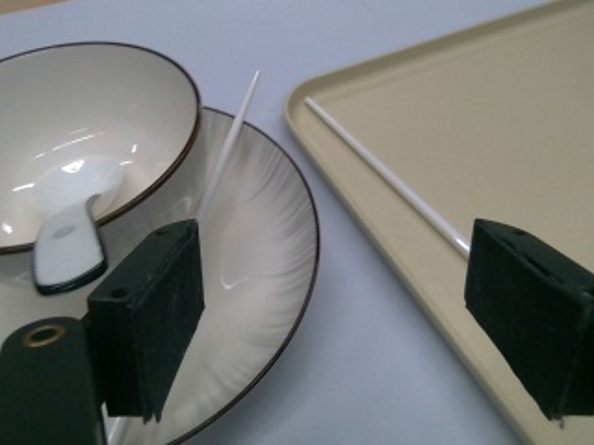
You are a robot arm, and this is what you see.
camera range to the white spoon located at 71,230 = 4.3 inches
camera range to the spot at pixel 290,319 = 6.0 inches
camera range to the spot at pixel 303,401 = 6.4 inches
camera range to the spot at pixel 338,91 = 10.8 inches
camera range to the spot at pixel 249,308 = 7.0 inches
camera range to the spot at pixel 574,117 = 10.3 inches
